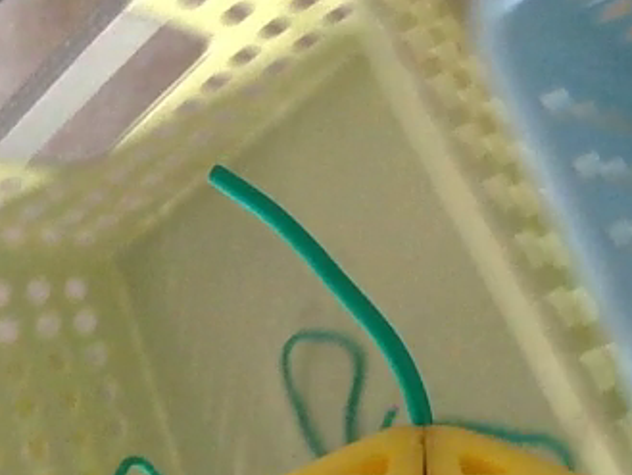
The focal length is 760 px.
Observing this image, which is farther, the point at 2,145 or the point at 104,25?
the point at 2,145

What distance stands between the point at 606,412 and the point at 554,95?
0.061 m

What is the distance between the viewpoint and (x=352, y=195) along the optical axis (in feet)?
0.852

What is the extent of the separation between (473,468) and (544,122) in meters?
0.079

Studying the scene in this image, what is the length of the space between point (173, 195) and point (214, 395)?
0.258 ft

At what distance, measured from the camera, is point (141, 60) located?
33.9 centimetres

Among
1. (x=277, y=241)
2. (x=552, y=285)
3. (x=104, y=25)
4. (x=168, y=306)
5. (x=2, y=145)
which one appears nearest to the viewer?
(x=552, y=285)

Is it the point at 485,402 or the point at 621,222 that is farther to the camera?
the point at 485,402

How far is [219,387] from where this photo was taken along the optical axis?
11.75 inches

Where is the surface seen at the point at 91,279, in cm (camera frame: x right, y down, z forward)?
(-8.7, 1.6, 31.3)

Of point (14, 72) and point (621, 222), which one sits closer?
point (621, 222)

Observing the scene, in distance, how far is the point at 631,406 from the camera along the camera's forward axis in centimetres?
12.5

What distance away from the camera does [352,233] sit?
0.260 meters

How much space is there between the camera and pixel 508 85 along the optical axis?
140 millimetres

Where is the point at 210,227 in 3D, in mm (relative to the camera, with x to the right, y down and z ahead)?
(-40, -4, 302)

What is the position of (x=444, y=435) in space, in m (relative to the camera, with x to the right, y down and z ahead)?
(0.015, 0.023, 0.087)

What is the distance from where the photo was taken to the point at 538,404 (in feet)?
0.710

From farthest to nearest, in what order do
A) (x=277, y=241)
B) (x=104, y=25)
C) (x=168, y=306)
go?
(x=168, y=306)
(x=277, y=241)
(x=104, y=25)

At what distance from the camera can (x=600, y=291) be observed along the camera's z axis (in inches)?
5.05

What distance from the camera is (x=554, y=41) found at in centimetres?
14.9

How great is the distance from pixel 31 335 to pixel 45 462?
0.148ft

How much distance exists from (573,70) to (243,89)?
130 millimetres

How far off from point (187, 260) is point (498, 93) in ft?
0.625
